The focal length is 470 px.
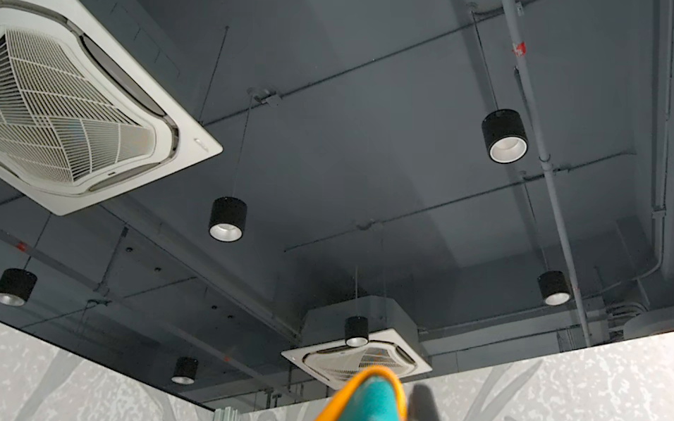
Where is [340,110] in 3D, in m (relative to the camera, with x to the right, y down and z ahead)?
(0.040, -0.609, 3.000)

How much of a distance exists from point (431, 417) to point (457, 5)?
262.8 cm

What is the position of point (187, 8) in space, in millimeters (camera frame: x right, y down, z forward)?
(-781, -1021, 2519)

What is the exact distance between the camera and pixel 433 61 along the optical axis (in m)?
2.67

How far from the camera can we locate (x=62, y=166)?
7.072 ft

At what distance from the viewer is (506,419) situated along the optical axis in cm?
69.2

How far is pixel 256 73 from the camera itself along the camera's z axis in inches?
110.74

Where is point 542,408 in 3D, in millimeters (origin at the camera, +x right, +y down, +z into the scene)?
(292, 255, 676)

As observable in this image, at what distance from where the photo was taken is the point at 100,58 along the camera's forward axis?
68.67 inches

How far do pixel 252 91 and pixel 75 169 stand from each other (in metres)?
1.09

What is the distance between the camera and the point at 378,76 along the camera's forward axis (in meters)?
2.78

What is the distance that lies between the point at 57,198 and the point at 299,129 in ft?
4.52

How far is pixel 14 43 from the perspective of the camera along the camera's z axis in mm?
1688

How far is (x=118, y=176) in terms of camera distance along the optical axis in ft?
7.28

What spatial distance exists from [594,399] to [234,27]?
2453 millimetres

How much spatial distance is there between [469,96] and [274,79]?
3.943ft

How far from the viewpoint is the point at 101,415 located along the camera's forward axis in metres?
0.70

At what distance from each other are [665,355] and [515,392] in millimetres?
209
